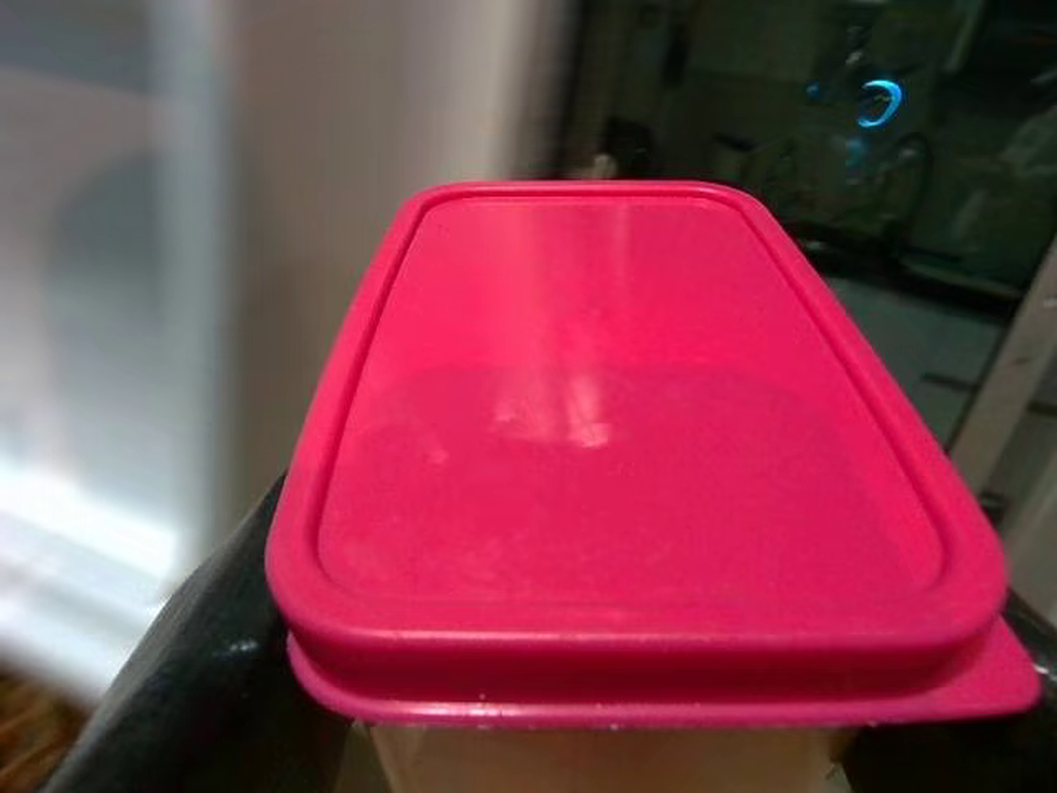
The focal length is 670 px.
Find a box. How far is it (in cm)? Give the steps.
Location: (638, 446)
Endpoints: (294, 455), (945, 455)
Apparent size = 945 - 294 = 651 px
Physical size ≈ 6.0 cm
Depth = focal length · physical size / apparent size = 670 · 6.0 / 651 = 6.2 cm
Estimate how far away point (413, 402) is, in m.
0.066
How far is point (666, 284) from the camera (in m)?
0.082
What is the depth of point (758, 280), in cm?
8.2
